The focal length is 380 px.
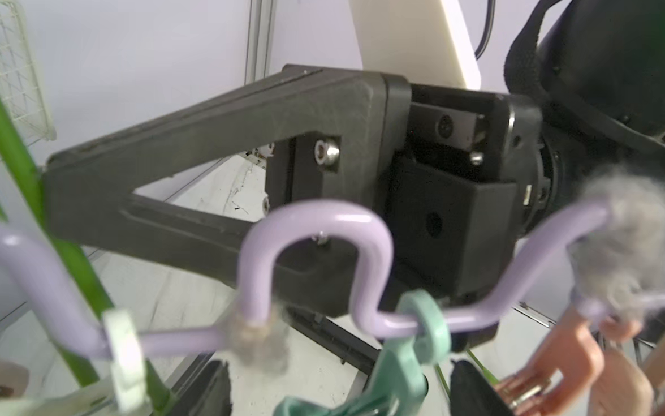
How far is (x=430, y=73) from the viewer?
11.7 centimetres

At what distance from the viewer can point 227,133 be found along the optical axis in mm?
93

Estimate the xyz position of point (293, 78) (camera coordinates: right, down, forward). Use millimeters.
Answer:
(-11, -35, 107)

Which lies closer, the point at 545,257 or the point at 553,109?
the point at 545,257

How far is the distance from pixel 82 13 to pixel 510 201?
462mm

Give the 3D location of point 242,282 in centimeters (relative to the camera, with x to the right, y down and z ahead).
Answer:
(-1.7, 1.3, 7.5)

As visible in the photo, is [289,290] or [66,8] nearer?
[289,290]

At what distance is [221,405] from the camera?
3.32 inches

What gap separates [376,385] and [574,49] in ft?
0.409

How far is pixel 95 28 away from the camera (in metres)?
0.405

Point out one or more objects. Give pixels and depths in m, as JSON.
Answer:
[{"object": "mint clip", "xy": [394, 389], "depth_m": 0.092}]

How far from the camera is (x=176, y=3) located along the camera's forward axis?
0.480 m

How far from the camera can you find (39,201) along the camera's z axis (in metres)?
0.087

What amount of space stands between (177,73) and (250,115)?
521mm

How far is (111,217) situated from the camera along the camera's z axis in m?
0.091

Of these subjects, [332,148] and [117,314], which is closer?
[117,314]

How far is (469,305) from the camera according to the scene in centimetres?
10.0

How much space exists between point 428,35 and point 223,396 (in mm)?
103
